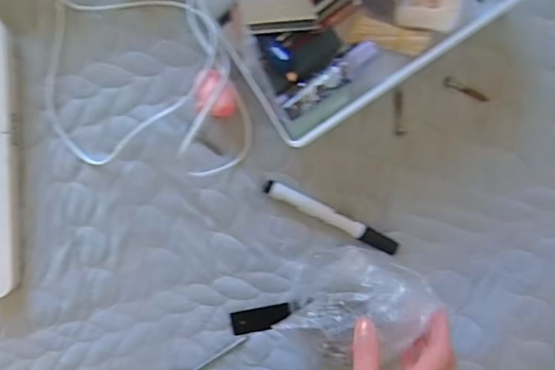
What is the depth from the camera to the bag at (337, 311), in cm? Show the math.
Opposite edges: (301, 275), (418, 340)
Physical size across the line of sight: about 11.8 cm
Size in pixels = sqrt((418 - 301)^2 + (340 - 275)^2) = 134 px
Focal length: about 480 px
Distance from the camera = focal length * physical size / size in pixels = 480 * 11.8 / 134 = 42.3 cm
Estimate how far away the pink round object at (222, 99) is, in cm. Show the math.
Opposite edges: (216, 70), (216, 118)
Physical size across the line of sight: about 4.3 cm
Size in pixels = 118 - 70 = 48 px
Distance from the camera = focal length * physical size / size in pixels = 480 * 4.3 / 48 = 43.0 cm
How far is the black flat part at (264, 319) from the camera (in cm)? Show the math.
Opposite edges: (230, 324), (293, 312)
Physical size across the line of sight: about 6.3 cm
Size in pixels = sqrt((293 - 230)^2 + (324 - 312)^2) = 64 px
Distance from the camera = focal length * physical size / size in pixels = 480 * 6.3 / 64 = 47.2 cm
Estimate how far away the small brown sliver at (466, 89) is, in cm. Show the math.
Opposite edges: (443, 79), (489, 100)
Physical size across the line of sight: about 4.5 cm
Size in pixels = sqrt((489 - 443)^2 + (100 - 79)^2) = 51 px
Distance from the camera = focal length * physical size / size in pixels = 480 * 4.5 / 51 = 42.4 cm
